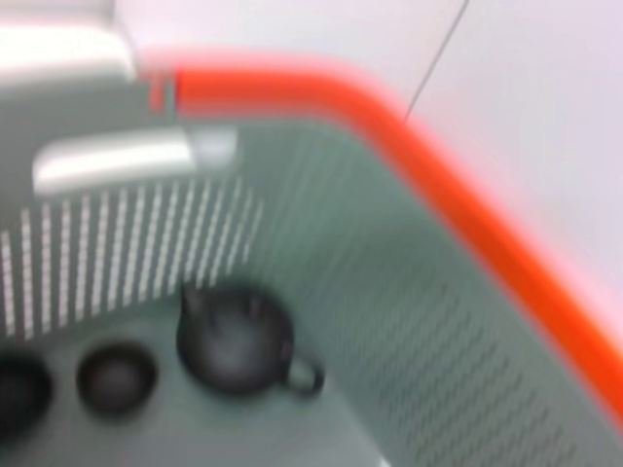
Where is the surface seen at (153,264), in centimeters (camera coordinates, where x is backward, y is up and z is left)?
(-37.8, -1.8, 10.5)

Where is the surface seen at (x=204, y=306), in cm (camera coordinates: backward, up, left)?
(-39.2, -4.7, 7.5)

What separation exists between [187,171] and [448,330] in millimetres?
175

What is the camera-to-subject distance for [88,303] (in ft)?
1.21

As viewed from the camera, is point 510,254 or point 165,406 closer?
point 510,254

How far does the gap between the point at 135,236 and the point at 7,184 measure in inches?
3.48

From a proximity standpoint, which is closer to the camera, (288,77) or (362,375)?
(288,77)

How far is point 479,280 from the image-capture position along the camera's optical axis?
312 millimetres

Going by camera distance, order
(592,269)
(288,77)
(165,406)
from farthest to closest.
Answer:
1. (165,406)
2. (288,77)
3. (592,269)

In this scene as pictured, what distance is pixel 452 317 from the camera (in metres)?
0.33

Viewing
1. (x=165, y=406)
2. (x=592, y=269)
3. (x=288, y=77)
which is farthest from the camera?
(x=165, y=406)

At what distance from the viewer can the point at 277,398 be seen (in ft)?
1.37

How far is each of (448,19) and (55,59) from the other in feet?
1.37

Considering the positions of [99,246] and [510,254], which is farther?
[99,246]

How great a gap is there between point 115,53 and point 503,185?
46.3cm

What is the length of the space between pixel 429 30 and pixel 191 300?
0.743 feet

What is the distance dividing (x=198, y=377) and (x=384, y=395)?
123 millimetres

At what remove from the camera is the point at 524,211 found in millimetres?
306

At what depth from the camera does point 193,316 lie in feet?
1.28

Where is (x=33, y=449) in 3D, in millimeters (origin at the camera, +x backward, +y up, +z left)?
(-346, -124, 165)

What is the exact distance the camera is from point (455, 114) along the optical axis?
32.6 cm

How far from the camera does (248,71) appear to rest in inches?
12.24

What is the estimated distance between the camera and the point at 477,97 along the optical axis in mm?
313
